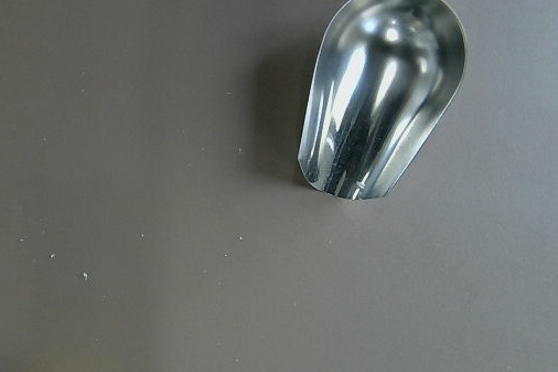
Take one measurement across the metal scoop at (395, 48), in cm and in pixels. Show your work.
True span: about 9.4 cm
Endpoints: (328, 26), (462, 71)
Span in pixels = sqrt((462 - 328)^2 + (71 - 26)^2) = 141 px
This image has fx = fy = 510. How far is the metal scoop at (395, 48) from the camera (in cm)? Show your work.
Distance = focal length * true span / span in pixels = 510 * 9.4 / 141 = 34.0 cm
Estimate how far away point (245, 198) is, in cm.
37.0
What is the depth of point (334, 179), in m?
0.362
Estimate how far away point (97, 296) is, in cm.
36.1
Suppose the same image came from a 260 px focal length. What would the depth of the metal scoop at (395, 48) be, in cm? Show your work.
Distance = focal length * true span / span in pixels = 260 * 9.4 / 141 = 17.3 cm
